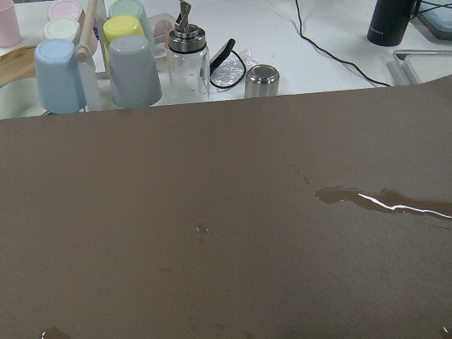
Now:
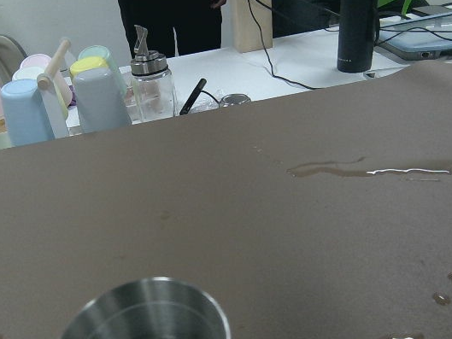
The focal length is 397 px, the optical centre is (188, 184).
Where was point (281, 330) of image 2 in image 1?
out of view
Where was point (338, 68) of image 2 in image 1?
[369, 38]
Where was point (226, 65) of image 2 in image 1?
[253, 11]
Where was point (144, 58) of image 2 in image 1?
[184, 35]
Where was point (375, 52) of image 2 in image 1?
[409, 23]
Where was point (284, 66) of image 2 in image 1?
[313, 23]
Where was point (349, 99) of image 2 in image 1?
[381, 110]
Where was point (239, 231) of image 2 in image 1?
[270, 257]
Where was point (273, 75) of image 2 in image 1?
[301, 35]
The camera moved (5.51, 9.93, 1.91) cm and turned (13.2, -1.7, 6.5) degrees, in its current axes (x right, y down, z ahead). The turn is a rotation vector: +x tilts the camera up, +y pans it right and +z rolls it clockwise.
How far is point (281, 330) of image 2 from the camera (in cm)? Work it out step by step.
In image 1: out of view, so can't triangulate
Depth ≈ 23.4 cm
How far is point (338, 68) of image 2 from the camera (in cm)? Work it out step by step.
In image 1: (369, 38)
Lens distortion: small
Without the rotation = (369, 38) rotated by (-13.2, 1.7, -6.5) degrees = (360, 115)
Shift in y = 115 - 68 = 47 px
Pixels from centre = 115 - 184 = -69 px
Depth = (focal length × move down - pixels from centre × move ahead) / shift = (397 × 9.93 - (-69) × 1.91) / 47 = (3942.21 - (-131.79)) / 47 = 4074 / 47 = 86.7 cm
